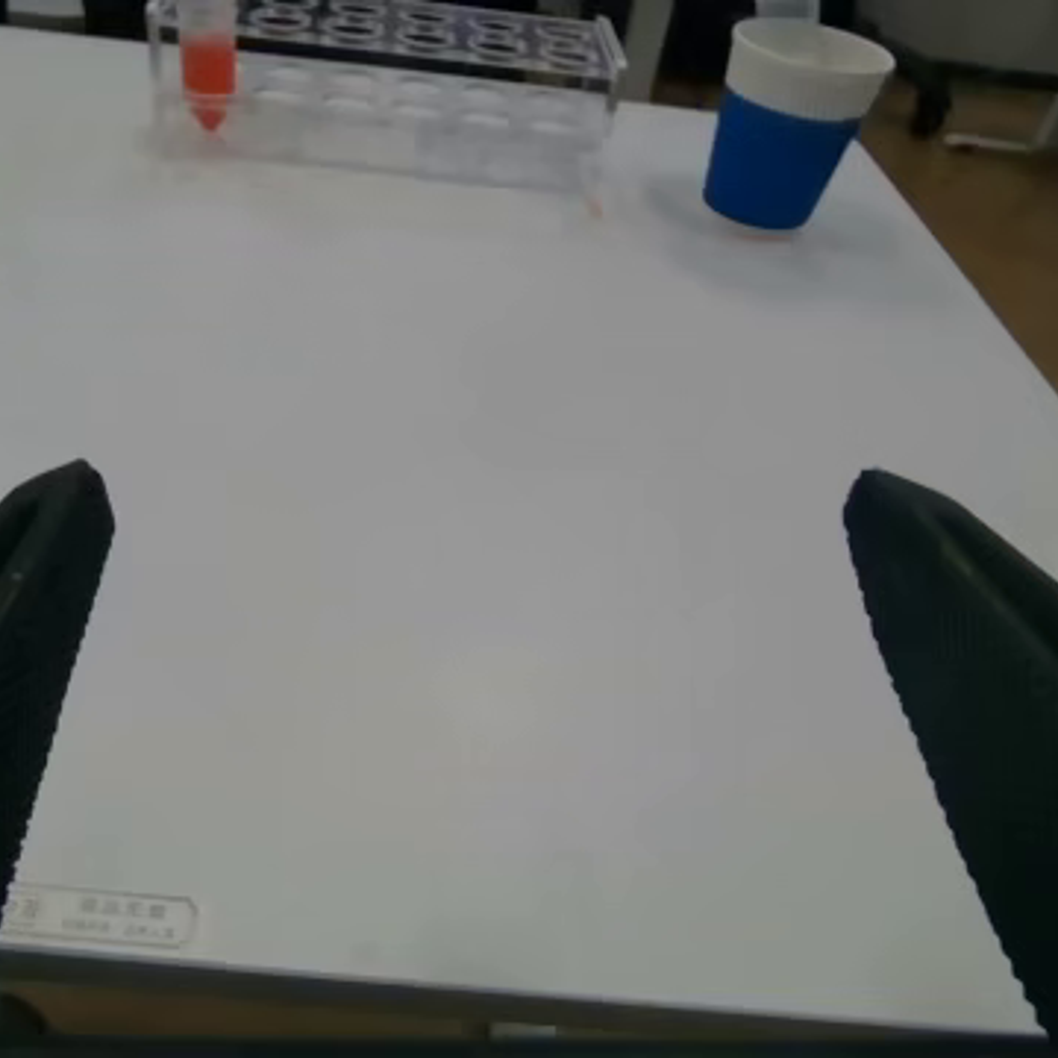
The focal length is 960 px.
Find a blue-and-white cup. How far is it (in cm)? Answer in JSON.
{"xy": [809, 72], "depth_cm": 43.8}
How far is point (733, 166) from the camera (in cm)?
49.3
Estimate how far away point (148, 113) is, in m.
0.545
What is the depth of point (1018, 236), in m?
2.307
